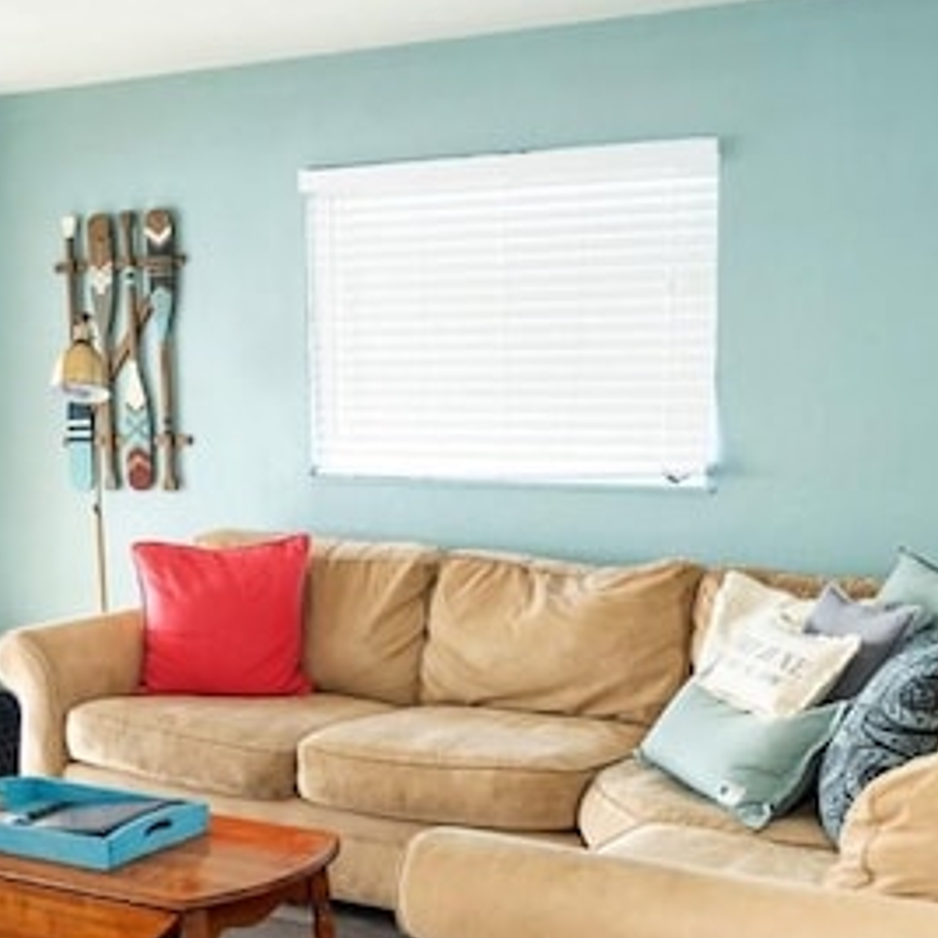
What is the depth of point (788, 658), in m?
3.715
